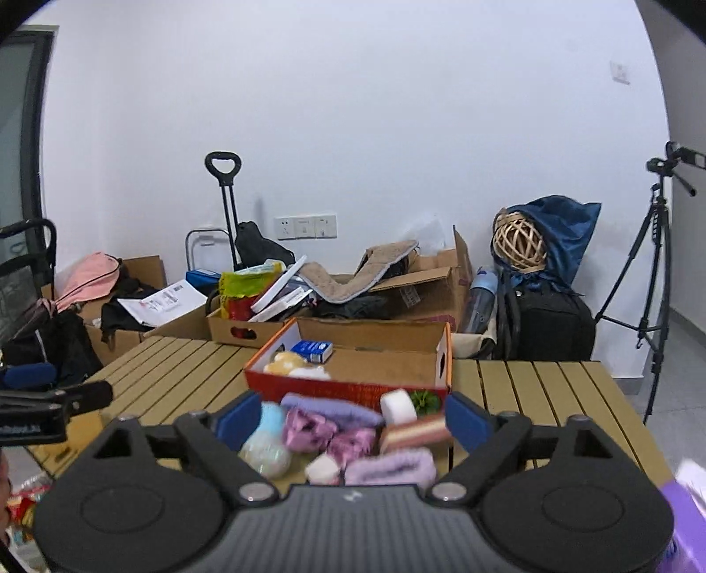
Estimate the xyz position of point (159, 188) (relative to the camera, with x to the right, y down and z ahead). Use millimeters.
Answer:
(-953, -635, 1303)

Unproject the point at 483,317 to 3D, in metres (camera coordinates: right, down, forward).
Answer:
(0.297, -0.003, 0.717)

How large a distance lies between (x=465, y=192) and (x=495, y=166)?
0.145m

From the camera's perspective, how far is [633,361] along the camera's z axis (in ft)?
3.388

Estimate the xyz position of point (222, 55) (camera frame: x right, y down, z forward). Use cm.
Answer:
(-57.5, -114.4, 99.1)

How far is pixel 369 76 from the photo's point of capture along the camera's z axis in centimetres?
93.2

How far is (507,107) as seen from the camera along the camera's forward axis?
2.803ft

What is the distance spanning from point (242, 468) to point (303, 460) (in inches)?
14.86

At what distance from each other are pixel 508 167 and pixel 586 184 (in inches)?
11.91

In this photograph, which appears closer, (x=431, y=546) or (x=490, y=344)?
(x=431, y=546)

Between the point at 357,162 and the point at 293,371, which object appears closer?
the point at 293,371

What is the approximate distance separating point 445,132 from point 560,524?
1.162m

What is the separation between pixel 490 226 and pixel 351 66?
76.9 centimetres

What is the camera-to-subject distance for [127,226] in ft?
4.706

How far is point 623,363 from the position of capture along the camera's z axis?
1053 mm

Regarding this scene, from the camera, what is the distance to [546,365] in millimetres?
567

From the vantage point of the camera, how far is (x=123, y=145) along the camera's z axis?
4.128 ft

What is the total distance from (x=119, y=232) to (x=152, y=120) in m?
0.663

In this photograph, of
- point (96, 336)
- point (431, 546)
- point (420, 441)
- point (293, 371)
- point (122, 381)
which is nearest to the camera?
point (431, 546)

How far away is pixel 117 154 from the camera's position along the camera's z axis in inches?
50.63

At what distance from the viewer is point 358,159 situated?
41.91 inches

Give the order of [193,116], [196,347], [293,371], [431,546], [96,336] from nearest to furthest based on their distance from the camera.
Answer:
[431,546]
[293,371]
[196,347]
[96,336]
[193,116]

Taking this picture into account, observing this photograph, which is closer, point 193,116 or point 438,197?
point 438,197
